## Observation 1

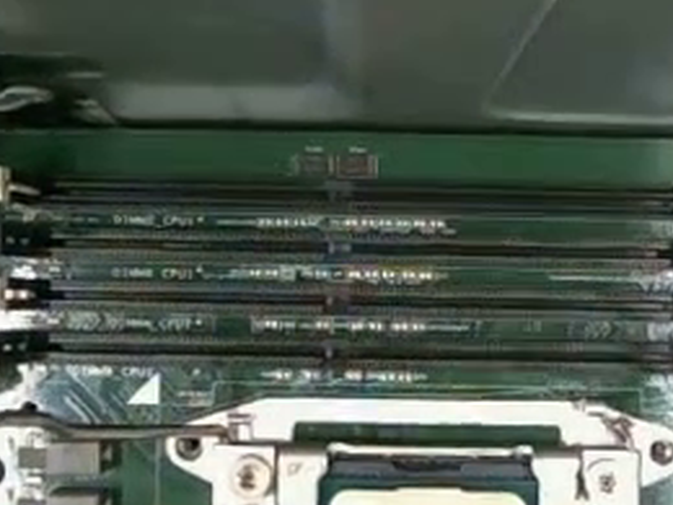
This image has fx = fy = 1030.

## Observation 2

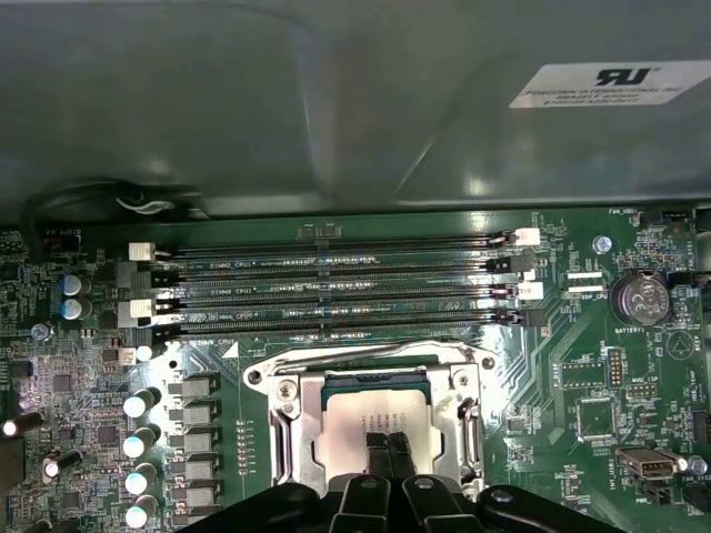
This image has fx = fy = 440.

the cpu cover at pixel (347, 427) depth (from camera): 6.6 in
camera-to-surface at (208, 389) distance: 6.6 in
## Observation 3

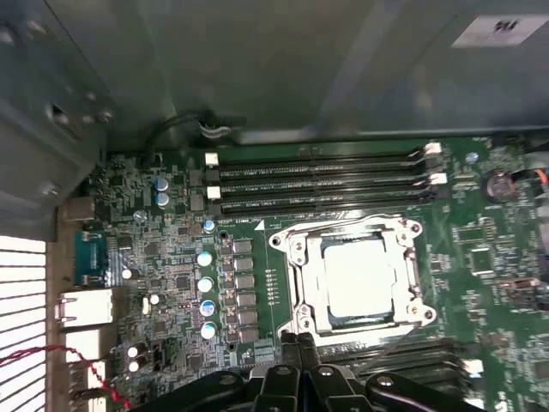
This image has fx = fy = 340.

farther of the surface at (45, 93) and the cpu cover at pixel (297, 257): the cpu cover at pixel (297, 257)
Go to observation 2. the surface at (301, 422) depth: 6.6 in
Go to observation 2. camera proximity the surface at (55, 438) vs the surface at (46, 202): the surface at (46, 202)
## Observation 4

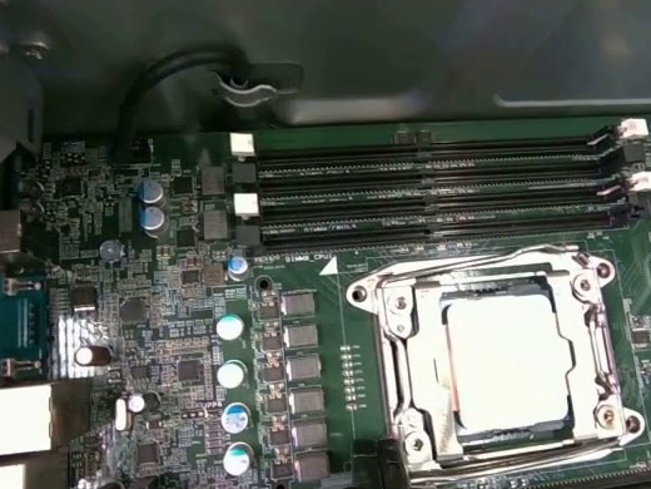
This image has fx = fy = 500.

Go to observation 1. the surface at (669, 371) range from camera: 7.9 in
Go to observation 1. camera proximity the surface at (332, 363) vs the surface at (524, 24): the surface at (524, 24)
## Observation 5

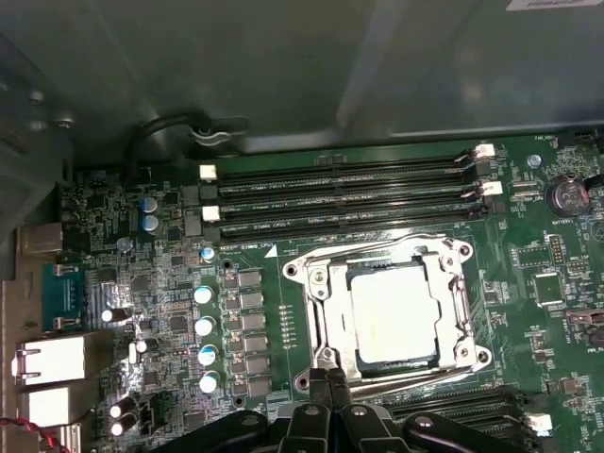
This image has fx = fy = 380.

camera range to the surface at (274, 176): 7.7 in
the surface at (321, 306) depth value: 7.3 in
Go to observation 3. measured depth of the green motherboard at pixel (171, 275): 8.0 in
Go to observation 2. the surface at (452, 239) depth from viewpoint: 7.0 in
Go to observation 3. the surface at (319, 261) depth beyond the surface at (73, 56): 3.5 in
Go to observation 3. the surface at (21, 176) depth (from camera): 4.8 in
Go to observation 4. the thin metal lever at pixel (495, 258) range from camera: 7.0 in
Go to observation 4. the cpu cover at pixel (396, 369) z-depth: 6.5 in
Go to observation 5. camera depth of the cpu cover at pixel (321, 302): 7.3 in
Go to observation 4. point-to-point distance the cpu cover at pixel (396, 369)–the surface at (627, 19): 5.0 in
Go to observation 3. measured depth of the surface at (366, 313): 8.1 in
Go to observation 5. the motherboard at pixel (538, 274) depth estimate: 8.0 in
